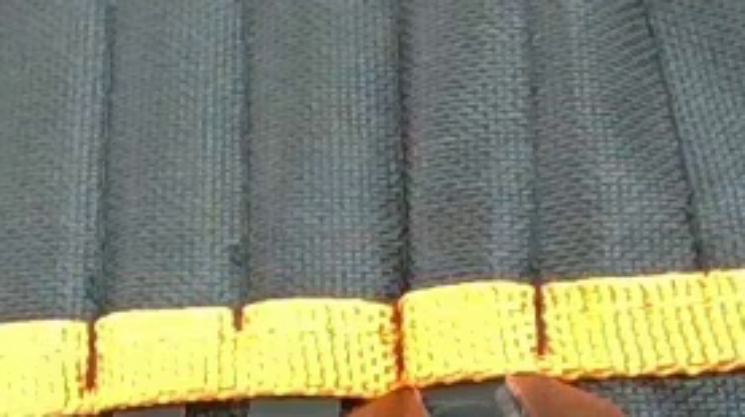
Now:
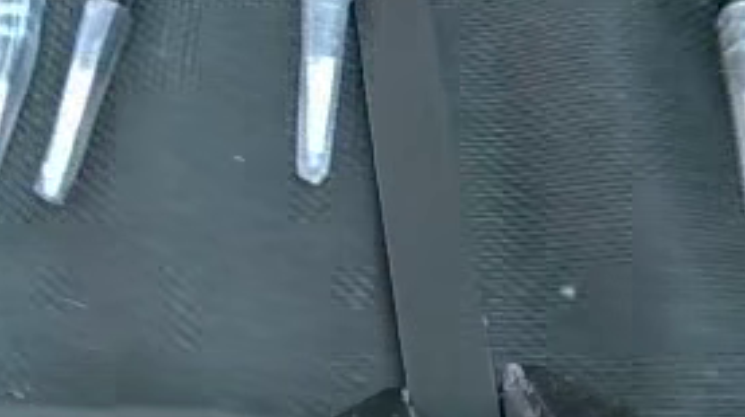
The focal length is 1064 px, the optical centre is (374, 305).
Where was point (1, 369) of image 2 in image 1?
out of view
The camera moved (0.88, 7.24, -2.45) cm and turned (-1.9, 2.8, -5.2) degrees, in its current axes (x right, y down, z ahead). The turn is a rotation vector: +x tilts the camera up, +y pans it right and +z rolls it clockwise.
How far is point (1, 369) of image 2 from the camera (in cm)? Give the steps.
In image 1: out of view, so can't triangulate
Estimated depth ≈ 10.5 cm
